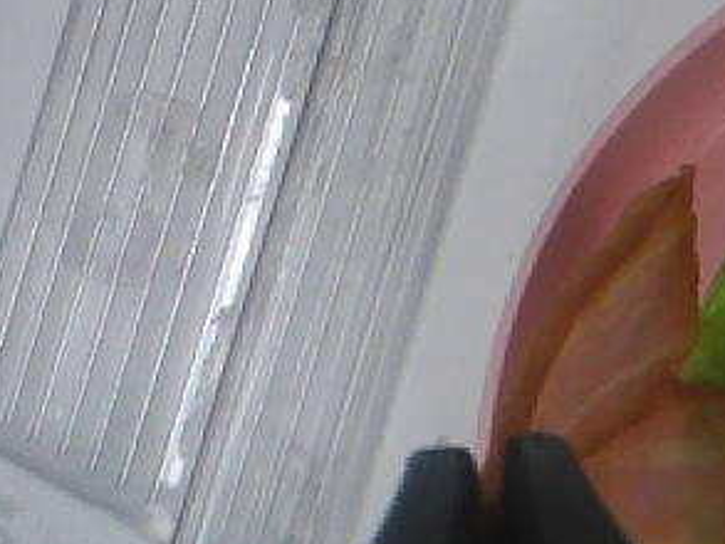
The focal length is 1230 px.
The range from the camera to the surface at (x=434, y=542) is 0.097 m.
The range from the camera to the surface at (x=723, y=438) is 0.217 m.
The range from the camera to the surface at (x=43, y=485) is 0.342 m.
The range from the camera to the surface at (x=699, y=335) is 0.228 m.
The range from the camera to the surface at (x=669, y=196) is 0.239 m.
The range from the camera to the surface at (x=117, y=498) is 0.327 m.
